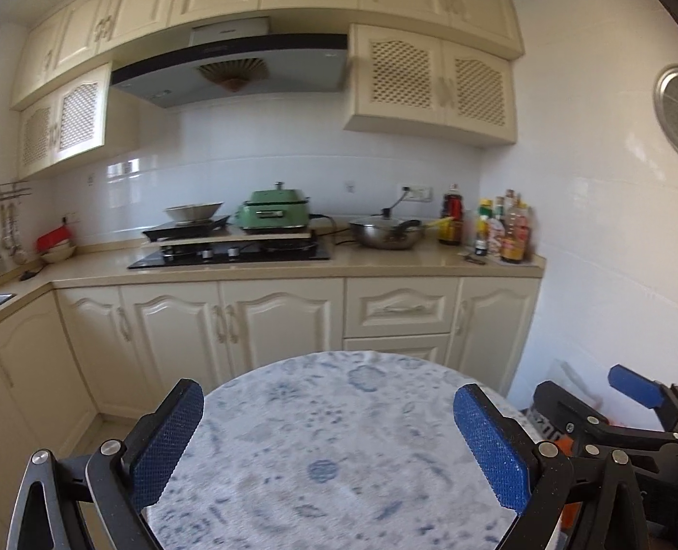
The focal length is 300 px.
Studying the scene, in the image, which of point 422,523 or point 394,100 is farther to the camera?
point 394,100

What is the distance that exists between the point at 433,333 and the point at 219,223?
94.5 centimetres

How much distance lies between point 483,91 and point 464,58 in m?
0.191

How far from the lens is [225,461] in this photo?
308 millimetres

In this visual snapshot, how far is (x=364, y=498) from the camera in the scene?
26.5 centimetres

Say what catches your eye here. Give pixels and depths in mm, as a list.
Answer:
- cream counter [278,267]: 978 mm
- steel wok [386,234]: 1169 mm
- green cooker [273,209]: 1027 mm
- round table [340,467]: 310 mm

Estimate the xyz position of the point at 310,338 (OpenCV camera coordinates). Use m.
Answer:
(-0.104, 0.229, 1.075)

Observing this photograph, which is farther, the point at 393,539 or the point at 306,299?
the point at 306,299

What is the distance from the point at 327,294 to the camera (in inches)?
40.79

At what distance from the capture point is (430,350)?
115.1cm

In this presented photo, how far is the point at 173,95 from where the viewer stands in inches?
41.48

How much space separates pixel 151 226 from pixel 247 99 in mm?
837

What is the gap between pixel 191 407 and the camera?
0.302ft

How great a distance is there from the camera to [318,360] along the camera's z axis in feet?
1.803

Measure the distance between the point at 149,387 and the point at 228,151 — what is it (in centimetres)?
117.9

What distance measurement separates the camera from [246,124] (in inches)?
52.61

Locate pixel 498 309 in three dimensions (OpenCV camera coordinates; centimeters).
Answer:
(65.8, 13.0, 112.5)
